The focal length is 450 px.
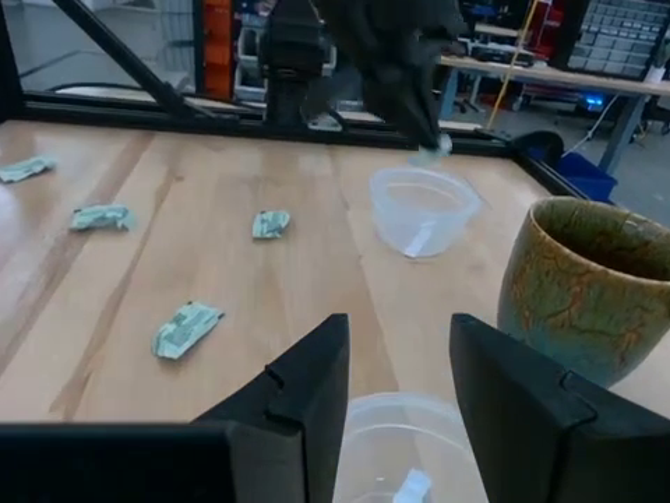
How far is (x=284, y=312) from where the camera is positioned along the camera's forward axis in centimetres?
33.9

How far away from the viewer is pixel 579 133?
3.565 m

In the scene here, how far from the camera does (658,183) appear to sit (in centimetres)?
320.2

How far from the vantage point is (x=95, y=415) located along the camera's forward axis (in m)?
0.249

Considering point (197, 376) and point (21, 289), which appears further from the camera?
point (21, 289)

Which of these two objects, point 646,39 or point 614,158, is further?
point 614,158

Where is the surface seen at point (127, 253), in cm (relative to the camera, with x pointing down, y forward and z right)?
(0.2, 38.0, -17.0)

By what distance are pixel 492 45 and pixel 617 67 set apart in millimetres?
675

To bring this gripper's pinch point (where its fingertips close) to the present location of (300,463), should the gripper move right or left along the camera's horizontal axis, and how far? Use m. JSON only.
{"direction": "left", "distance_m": 0.019}

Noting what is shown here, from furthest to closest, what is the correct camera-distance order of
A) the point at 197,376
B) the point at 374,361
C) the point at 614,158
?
the point at 614,158
the point at 374,361
the point at 197,376

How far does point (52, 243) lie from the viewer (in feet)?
1.249

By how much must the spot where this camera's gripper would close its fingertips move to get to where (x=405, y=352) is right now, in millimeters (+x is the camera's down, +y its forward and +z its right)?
(52, 209, 35)

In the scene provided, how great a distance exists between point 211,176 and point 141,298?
8.87 inches

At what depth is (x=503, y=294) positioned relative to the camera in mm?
293

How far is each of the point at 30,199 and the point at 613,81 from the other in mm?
2630

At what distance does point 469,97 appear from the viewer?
143.06 inches

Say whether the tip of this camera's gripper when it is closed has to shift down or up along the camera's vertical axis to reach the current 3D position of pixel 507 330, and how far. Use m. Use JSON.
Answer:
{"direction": "down", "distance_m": 0.031}

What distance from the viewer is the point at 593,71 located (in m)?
2.290

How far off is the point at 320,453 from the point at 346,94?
0.316 meters

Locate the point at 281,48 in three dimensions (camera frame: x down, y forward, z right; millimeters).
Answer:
(-261, 587, -69)

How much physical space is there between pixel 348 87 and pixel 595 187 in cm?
263.2

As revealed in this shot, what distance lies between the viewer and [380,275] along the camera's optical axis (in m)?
0.395

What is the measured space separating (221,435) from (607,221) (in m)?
0.332

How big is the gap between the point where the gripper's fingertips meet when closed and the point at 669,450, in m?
0.070

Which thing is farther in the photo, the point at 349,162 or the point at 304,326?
the point at 349,162

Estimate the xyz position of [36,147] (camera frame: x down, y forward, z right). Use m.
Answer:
(-0.121, 0.542, -0.348)

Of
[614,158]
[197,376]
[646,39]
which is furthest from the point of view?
[614,158]
